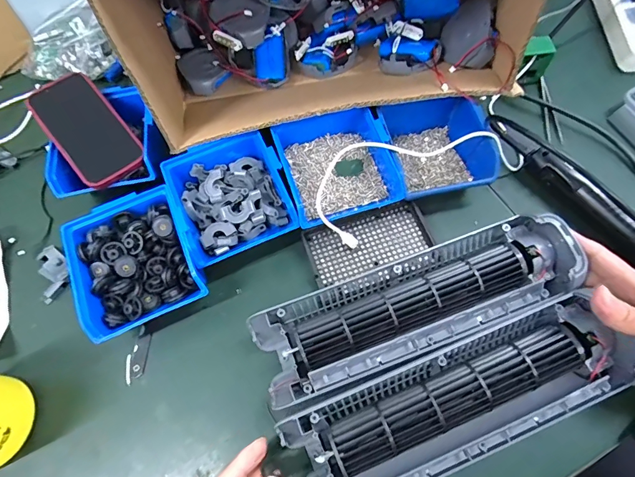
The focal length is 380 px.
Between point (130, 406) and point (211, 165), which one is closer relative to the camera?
point (130, 406)

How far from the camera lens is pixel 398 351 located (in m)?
0.341

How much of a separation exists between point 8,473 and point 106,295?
0.614 feet

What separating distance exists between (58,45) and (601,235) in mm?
768

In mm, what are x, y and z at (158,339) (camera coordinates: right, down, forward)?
(-171, 108, 411)

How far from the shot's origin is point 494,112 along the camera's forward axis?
1.703ft

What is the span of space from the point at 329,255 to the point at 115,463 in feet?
0.950

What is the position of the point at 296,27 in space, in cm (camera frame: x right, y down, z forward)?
(-2.9, -29.2, 53.1)

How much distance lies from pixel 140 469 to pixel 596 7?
33.35 inches

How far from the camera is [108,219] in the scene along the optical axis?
414 millimetres

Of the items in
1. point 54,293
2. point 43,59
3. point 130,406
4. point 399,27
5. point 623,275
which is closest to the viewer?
point 623,275

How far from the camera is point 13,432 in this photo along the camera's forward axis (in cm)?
35.7

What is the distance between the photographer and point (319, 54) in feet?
1.664

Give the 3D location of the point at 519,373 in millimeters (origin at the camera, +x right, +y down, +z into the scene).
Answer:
(171, 114, 325)

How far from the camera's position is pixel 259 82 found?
501 millimetres

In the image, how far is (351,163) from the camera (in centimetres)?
46.0

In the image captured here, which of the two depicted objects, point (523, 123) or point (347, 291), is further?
point (523, 123)

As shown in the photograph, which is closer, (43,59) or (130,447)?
(130,447)

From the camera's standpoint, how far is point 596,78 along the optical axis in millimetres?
552

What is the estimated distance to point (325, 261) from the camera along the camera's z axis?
422mm

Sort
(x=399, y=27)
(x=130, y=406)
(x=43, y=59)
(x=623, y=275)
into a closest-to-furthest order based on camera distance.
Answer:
1. (x=623, y=275)
2. (x=130, y=406)
3. (x=399, y=27)
4. (x=43, y=59)

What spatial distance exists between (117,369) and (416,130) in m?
0.448

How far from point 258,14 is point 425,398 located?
18.56 inches
